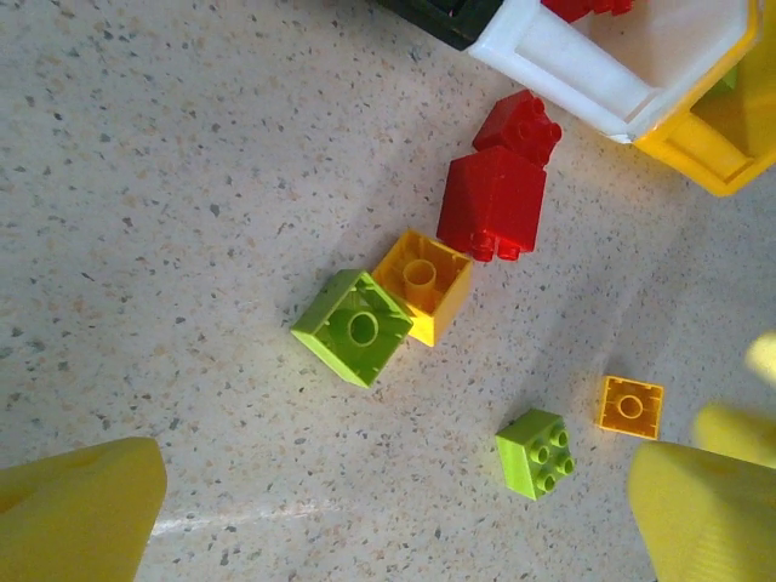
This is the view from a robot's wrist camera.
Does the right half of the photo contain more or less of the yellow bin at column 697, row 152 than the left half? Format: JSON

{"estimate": "more"}

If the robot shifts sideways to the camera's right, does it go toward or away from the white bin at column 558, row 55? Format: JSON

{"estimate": "toward"}

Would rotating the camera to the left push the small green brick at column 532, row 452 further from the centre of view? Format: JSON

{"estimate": "yes"}

